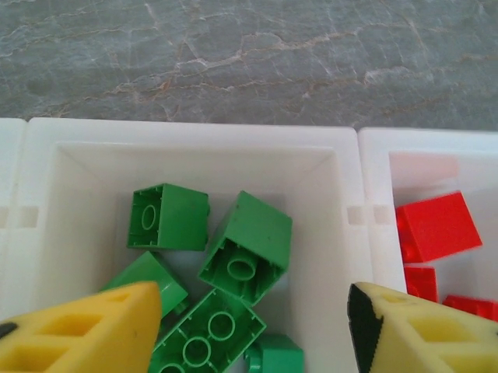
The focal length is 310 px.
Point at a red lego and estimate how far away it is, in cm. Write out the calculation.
Location: (436, 228)
Endpoints: (428, 199), (443, 257)
Size in the image = √((443 − 428)² + (257 − 199)²) = 60 px
Actual size ≈ 3.1 cm
Depth = focal length × actual size ÷ size in the image = 310 × 3.1 ÷ 60 = 16.0 cm
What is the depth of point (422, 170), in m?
0.133
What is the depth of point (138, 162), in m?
0.120
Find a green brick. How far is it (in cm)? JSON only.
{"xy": [216, 330], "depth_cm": 14.8}
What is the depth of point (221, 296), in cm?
15.5
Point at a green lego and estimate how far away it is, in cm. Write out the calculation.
Location: (250, 245)
Endpoints: (228, 292), (273, 208)
Size in the image = √((273 − 228)² + (292 − 208)²) = 95 px
Actual size ≈ 4.6 cm
Depth = focal length × actual size ÷ size in the image = 310 × 4.6 ÷ 95 = 15.0 cm
